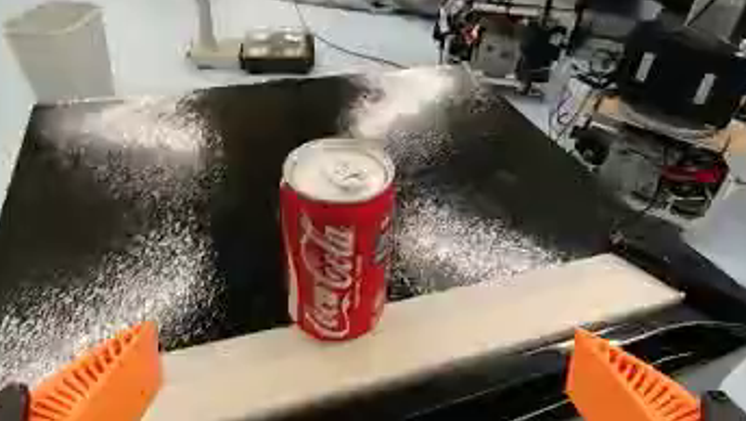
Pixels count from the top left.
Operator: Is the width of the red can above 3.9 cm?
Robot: Yes.
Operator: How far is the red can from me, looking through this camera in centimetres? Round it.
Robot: 25 cm.
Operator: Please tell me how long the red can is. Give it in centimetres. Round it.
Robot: 11 cm.
